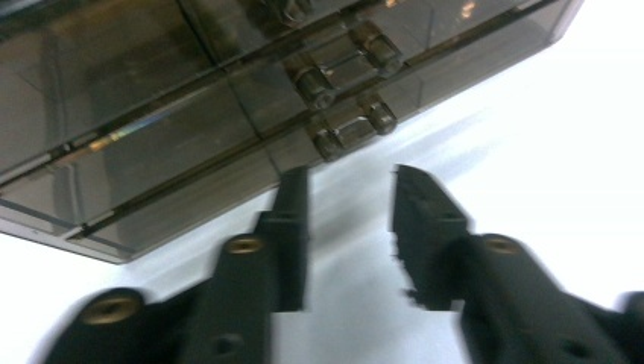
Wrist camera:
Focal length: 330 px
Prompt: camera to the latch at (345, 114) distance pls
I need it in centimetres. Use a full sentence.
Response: The picture puts the latch at (345, 114) at a depth of 12.9 centimetres.

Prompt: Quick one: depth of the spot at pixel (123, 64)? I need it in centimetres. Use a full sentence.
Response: Relative to the camera, the spot at pixel (123, 64) sits at a depth of 7.8 centimetres.

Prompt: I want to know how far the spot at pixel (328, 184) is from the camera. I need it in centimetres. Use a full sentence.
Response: Along the camera's viewing axis, the spot at pixel (328, 184) is 14.6 centimetres out.

